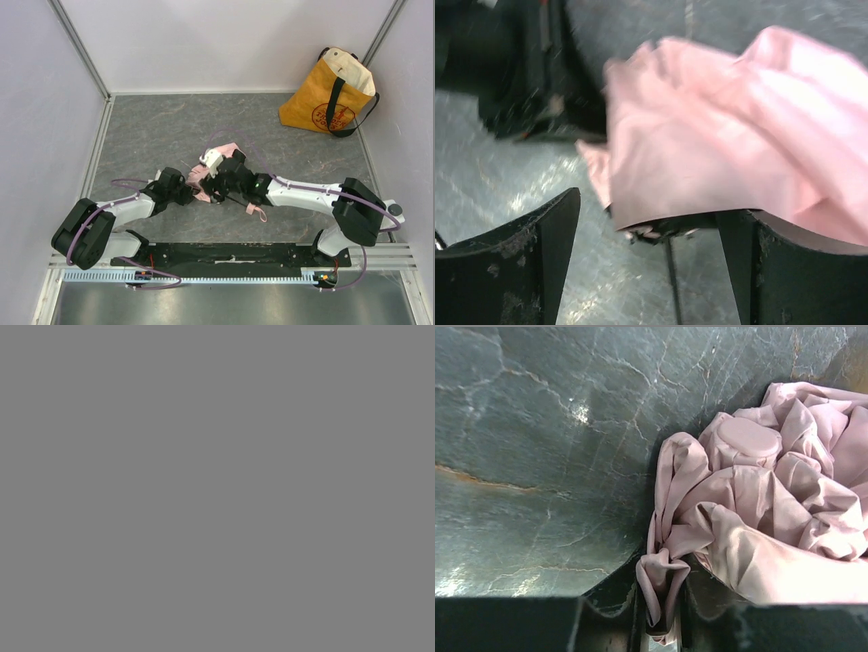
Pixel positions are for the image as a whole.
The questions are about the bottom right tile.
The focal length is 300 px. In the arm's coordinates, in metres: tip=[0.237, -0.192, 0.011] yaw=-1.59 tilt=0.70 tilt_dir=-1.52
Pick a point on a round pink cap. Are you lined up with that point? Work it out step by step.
Round pink cap: at (748, 438)
Going straight down, the gripper lands at: (653, 538)
Offset right in the picture ≈ 0.035 m
Offset up in the picture ≈ 0.054 m
Picture right, in the arm's axes = (cos(yaw), sin(yaw)) = (cos(-1.59), sin(-1.59)) = (-0.019, -1.000)
Picture up, in the arm's axes = (-sin(yaw), cos(yaw)) = (1.000, -0.019)
Move = offset right · picture right + offset up · picture up = 0.035 · (-0.019, -1.000) + 0.054 · (1.000, -0.019) = (0.053, -0.036) m
New position = tip + move = (0.237, -0.192) + (0.053, -0.036) = (0.290, -0.228) m
Distance to move = √(0.053² + (-0.036)²) = 0.064 m
Lined up (within 0.02 m)? 0.064 ≥ 0.02, so no
